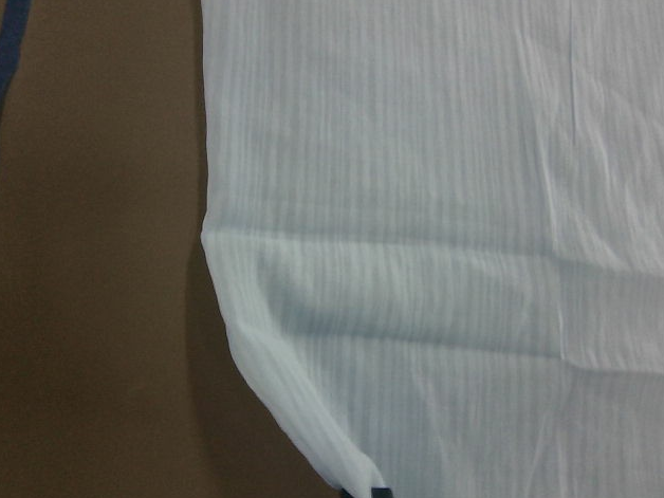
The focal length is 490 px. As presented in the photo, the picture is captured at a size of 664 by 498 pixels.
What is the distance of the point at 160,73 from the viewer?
0.21 meters

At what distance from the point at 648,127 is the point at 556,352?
0.12 m

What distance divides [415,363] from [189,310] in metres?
0.09

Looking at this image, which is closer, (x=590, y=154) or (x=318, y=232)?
(x=318, y=232)

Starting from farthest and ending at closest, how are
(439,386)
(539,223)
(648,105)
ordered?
(648,105)
(539,223)
(439,386)

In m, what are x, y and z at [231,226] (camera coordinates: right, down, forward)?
(-0.040, -0.009, 0.196)

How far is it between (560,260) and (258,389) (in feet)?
0.45

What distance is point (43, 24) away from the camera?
0.21 m

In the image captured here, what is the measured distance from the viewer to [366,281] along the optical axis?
0.650 ft

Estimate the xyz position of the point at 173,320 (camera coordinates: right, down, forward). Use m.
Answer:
(-0.060, 0.027, 0.186)

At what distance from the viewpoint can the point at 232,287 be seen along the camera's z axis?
0.19m

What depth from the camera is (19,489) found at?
6.60 inches

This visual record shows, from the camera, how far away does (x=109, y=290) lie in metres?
0.19

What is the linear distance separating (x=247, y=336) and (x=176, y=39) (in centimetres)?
13.1

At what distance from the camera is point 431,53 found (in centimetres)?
22.5

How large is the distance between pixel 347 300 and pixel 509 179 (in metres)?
0.09

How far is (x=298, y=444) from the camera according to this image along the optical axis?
16.5cm

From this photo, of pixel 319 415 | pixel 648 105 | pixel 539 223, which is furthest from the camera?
pixel 648 105

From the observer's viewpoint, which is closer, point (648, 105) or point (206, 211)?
point (206, 211)

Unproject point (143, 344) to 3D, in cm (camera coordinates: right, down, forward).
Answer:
(-7.0, 3.5, 18.3)

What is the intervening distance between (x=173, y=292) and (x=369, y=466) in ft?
0.31

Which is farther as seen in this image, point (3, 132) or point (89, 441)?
point (3, 132)

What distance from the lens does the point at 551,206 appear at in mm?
215
